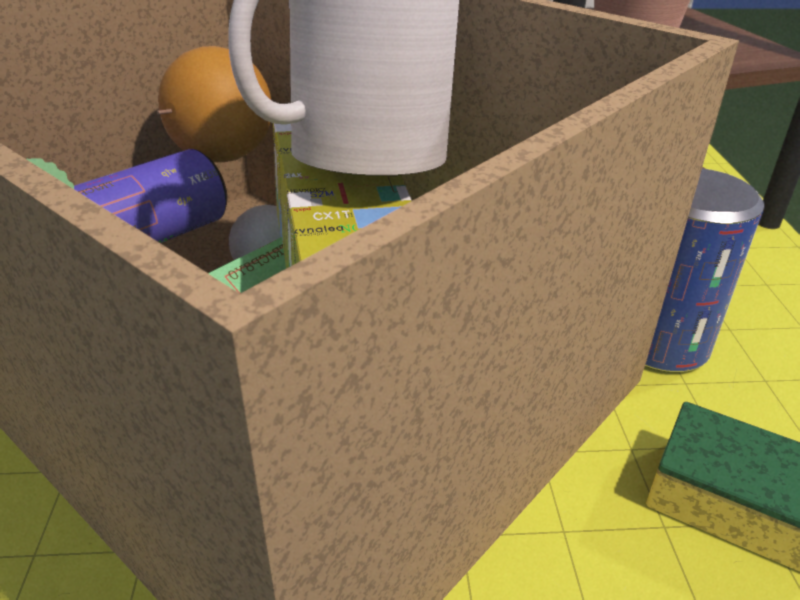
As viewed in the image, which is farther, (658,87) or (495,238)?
(658,87)

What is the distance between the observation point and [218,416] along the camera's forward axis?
0.18 m

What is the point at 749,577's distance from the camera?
1.164 feet

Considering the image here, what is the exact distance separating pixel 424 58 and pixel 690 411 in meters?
0.24

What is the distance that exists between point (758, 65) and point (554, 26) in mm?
252

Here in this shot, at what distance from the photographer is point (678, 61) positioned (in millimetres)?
313

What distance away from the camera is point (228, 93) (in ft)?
1.58

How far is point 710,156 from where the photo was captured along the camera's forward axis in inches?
29.64

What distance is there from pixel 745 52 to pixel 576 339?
378mm

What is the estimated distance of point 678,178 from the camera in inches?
13.98

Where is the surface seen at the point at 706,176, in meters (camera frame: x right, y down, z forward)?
(0.190, -0.077, 0.441)

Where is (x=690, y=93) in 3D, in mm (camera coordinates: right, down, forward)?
(130, -92, 318)

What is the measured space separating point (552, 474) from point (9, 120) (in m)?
0.42

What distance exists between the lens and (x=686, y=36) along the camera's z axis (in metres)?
0.34

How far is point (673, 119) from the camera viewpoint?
0.32m

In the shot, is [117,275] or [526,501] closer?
[117,275]

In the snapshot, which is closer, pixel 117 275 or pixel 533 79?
pixel 117 275

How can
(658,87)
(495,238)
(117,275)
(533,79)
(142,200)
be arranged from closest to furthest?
(117,275) → (495,238) → (658,87) → (533,79) → (142,200)

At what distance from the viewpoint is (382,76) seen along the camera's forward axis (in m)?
0.34

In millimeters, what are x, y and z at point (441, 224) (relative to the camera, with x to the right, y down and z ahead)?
(12, -22, 204)

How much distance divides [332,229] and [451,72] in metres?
0.10

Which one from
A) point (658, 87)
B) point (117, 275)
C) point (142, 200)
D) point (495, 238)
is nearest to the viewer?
point (117, 275)

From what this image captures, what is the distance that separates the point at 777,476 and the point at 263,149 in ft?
1.52
